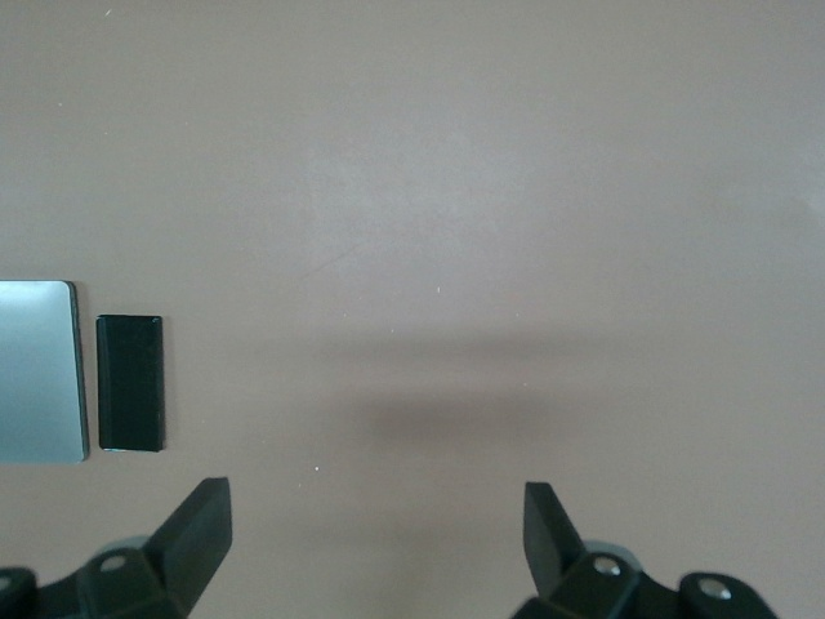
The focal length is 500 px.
From one end to the other, the black phone is roughly 158 millimetres.
The black phone lies at roughly 567 millimetres from the camera.
The real-world width of the black phone is close to 77 millimetres.
